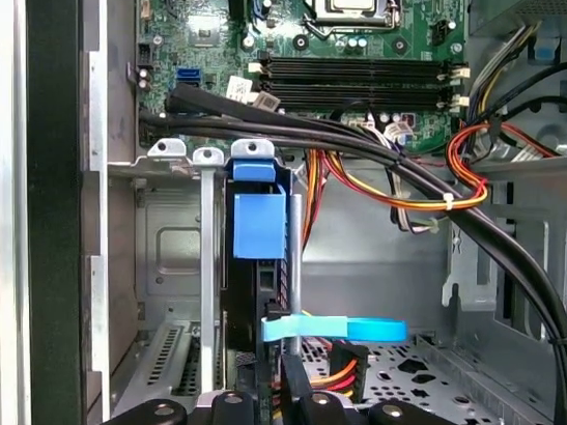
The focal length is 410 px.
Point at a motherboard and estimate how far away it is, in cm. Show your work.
Location: (363, 33)
Edges: (138, 53), (462, 53)
Size in pixels = 462 - 138 = 324 px
Real size: about 24.1 cm
Depth = focal length * real size / size in pixels = 410 * 24.1 / 324 = 30.5 cm
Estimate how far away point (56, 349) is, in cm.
14.8
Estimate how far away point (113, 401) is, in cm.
19.9
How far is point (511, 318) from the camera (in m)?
0.32
